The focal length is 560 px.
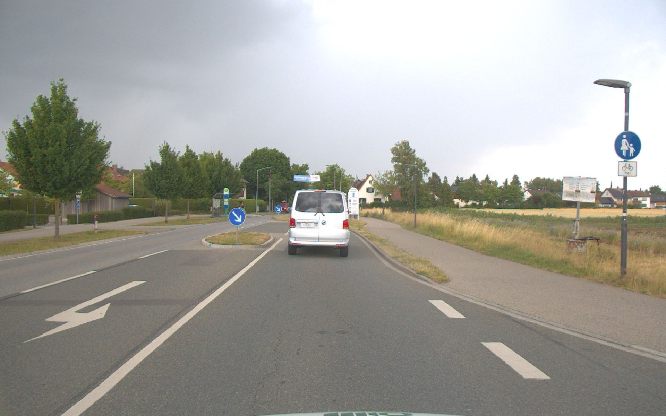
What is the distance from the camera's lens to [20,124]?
27338 millimetres

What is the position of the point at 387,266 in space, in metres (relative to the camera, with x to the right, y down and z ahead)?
(1.28, 1.56, 14.77)

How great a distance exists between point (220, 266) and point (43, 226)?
2973 centimetres

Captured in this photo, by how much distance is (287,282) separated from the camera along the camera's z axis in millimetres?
11273

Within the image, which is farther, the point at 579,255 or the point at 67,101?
the point at 67,101

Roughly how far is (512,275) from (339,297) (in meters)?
5.30

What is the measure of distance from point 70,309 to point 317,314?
139 inches

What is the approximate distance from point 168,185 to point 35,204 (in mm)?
37723

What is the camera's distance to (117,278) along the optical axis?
11425 mm

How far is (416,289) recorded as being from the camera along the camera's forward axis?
10.7m

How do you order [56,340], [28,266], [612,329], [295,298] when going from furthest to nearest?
1. [28,266]
2. [295,298]
3. [612,329]
4. [56,340]

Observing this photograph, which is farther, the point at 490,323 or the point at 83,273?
the point at 83,273

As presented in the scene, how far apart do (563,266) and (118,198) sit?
49507mm

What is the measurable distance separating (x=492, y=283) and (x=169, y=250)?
1106 cm

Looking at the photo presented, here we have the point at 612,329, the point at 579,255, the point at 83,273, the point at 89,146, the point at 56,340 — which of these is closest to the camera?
the point at 56,340

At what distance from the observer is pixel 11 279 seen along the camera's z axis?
11.4 meters

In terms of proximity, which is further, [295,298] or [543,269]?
[543,269]

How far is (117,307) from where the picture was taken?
8204 mm

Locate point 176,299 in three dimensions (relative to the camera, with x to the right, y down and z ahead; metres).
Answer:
(-2.54, 1.42, 8.79)

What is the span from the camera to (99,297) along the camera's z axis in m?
9.04

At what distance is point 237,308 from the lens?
27.2 ft

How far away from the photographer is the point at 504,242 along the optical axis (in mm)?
20218

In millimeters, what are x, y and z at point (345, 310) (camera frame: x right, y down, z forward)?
(101, 1501, 8297)
